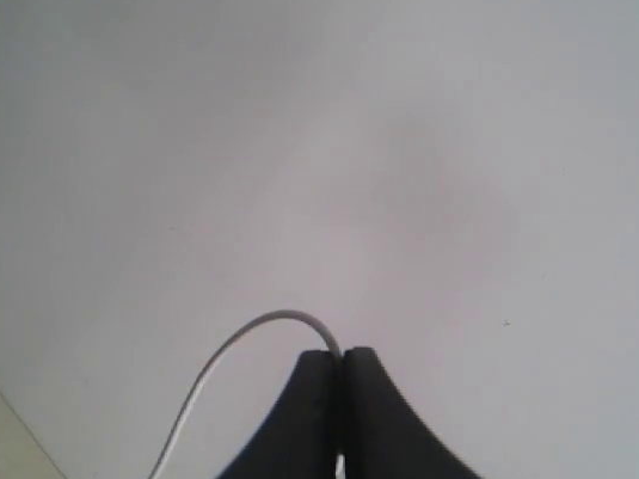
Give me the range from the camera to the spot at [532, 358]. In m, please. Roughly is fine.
0.48 m

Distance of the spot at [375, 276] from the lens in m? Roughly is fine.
0.53 m

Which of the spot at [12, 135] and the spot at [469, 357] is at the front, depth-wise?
the spot at [469, 357]

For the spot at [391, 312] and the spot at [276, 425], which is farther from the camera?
the spot at [391, 312]

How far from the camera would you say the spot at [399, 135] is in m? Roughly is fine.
0.50 m

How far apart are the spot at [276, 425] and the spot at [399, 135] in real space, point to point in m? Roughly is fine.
0.43 m

